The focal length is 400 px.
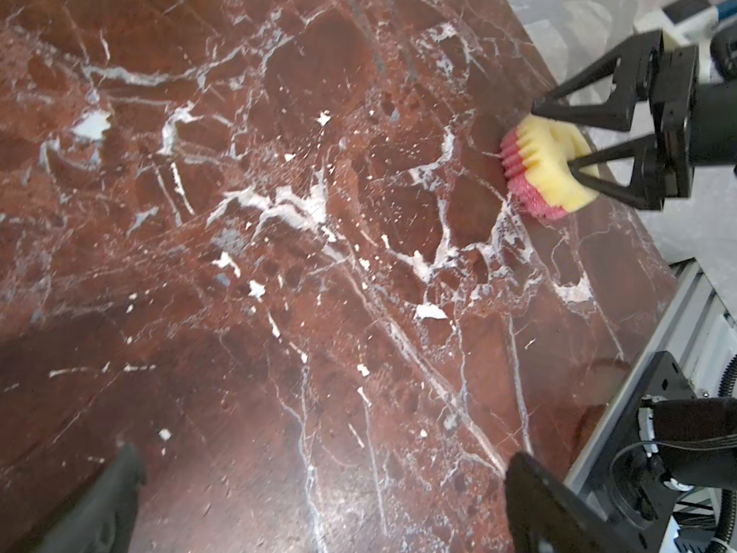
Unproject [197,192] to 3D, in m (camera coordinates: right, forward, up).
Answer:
(-0.103, 0.224, 0.047)

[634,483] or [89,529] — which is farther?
[634,483]

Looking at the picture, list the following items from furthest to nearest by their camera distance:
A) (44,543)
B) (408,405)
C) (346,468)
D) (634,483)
(634,483), (408,405), (346,468), (44,543)

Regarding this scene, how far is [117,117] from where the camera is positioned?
0.683 ft

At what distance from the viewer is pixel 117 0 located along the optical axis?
0.745ft

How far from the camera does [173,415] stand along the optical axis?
0.612 feet

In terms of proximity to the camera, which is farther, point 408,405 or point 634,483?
point 634,483

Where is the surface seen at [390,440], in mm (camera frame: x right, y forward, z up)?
(11, 252, -92)

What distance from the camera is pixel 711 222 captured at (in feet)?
1.897

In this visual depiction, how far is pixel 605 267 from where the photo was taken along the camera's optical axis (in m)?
0.466

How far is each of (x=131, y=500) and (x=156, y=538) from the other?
0.351 feet

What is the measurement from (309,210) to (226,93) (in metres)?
0.094

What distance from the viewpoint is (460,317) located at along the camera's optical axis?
317mm

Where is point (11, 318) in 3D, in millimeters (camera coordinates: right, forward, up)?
(-158, 159, -17)

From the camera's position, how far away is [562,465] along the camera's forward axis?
1.089 feet

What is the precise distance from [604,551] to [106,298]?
0.663ft

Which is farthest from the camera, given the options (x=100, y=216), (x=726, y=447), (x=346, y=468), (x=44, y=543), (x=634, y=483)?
(x=634, y=483)

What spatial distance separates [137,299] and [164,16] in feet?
0.603

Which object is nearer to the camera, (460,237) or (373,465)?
(373,465)

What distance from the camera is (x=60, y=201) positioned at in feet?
0.594

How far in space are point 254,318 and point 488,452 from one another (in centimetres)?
18.5

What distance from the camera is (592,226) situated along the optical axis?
18.87 inches

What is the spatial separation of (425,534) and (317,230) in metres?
0.184
